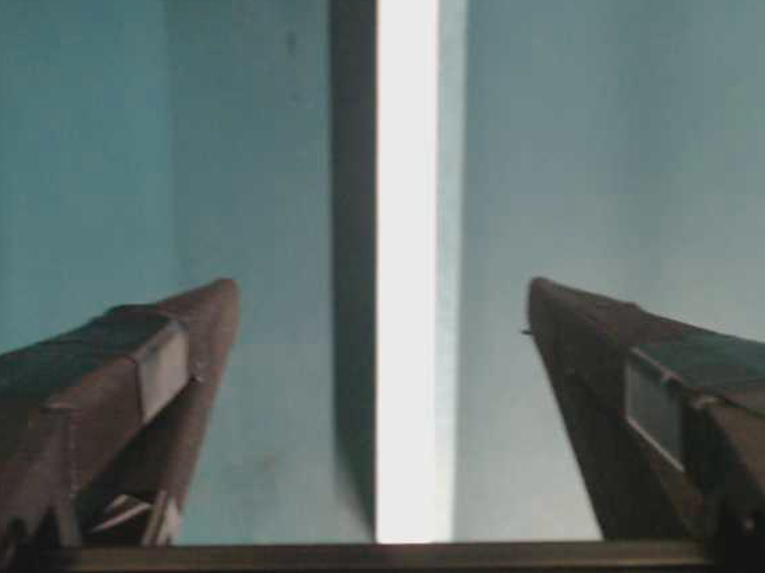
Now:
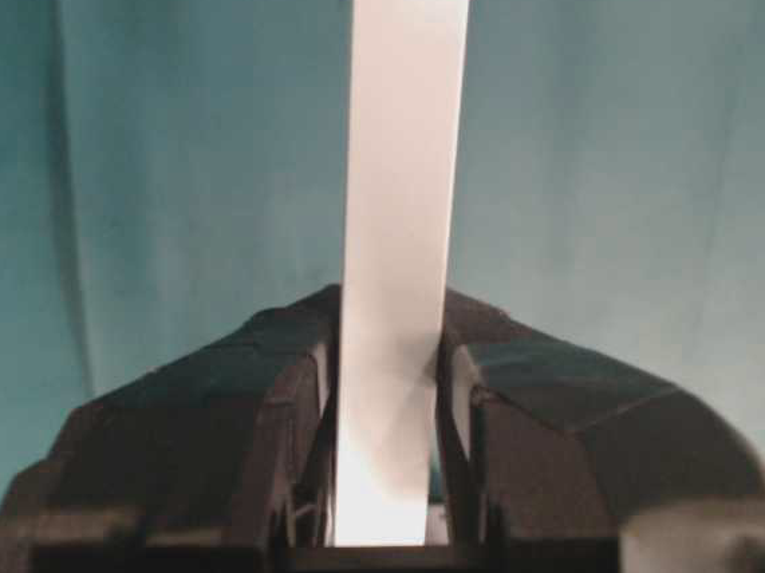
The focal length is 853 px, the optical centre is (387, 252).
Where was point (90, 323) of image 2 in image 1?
out of view
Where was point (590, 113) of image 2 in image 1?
[666, 144]
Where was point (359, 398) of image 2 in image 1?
moved
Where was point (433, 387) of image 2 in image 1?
moved
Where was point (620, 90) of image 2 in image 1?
[712, 107]
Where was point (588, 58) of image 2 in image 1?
[660, 60]
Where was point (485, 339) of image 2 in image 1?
on the gripper
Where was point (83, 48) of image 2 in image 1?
out of view
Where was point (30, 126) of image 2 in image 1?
out of view
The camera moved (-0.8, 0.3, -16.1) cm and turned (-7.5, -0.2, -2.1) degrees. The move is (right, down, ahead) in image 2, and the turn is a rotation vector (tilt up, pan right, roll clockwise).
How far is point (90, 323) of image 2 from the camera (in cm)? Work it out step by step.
Match in image 1: out of view, so can't triangulate
Depth ≈ 45.7 cm
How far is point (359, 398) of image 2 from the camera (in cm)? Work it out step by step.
Match in image 1: it moved, so can't triangulate
Depth ≈ 13.0 cm
